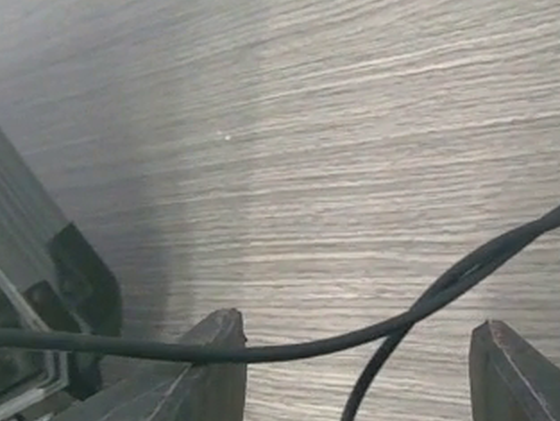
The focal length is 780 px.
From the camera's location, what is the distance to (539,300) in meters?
0.22

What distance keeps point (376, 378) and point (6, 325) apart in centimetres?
15.0

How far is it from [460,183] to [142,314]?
6.64 inches

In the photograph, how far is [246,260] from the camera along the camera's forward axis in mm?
317

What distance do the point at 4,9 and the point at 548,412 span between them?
1.656 ft

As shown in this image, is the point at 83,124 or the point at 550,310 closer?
the point at 550,310

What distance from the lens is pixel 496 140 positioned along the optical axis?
0.25 metres

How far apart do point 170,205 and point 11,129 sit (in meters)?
0.17

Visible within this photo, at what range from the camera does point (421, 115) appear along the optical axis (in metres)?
0.27

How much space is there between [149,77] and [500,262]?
225 millimetres

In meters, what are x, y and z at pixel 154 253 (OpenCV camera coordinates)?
(-0.055, 0.020, 0.360)

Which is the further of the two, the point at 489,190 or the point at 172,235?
the point at 172,235

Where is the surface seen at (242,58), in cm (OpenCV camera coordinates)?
(-1.5, -6.7, 34.9)

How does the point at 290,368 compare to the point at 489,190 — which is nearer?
the point at 489,190

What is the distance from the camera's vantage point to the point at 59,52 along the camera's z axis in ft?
1.52

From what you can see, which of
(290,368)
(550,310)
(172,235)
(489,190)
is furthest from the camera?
(172,235)

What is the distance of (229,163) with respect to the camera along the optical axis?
338mm

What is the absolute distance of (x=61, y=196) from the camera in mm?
426

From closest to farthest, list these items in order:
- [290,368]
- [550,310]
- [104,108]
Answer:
[550,310] → [290,368] → [104,108]

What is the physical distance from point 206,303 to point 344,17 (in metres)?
0.13

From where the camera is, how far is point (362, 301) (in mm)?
271

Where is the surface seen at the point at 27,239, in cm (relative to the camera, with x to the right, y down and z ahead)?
(-8.9, 1.1, 28.7)

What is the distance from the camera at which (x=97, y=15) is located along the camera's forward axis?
0.44 m
